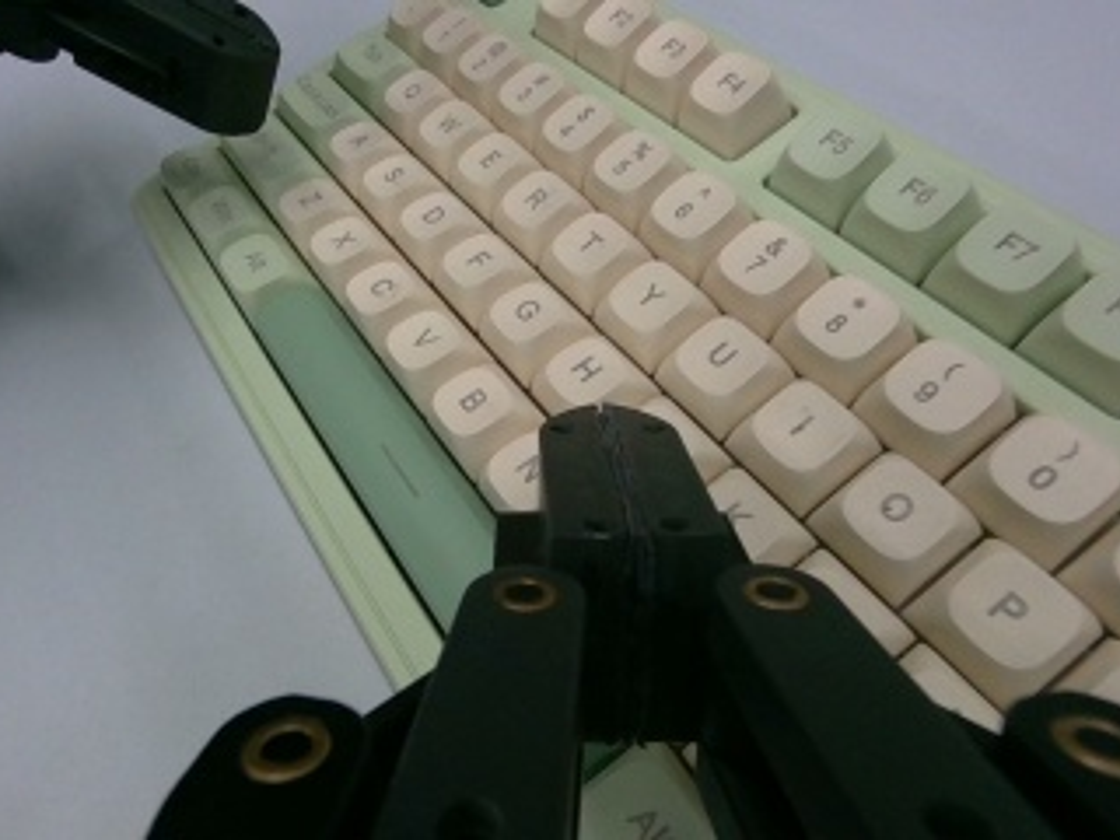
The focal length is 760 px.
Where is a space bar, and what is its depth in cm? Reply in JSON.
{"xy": [425, 505], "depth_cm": 13.2}
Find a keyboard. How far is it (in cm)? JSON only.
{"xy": [547, 215], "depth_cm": 16.0}
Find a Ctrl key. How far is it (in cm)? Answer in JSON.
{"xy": [642, 799], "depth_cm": 10.1}
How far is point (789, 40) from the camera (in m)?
0.22
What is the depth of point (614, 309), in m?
0.14
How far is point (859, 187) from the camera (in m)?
0.14
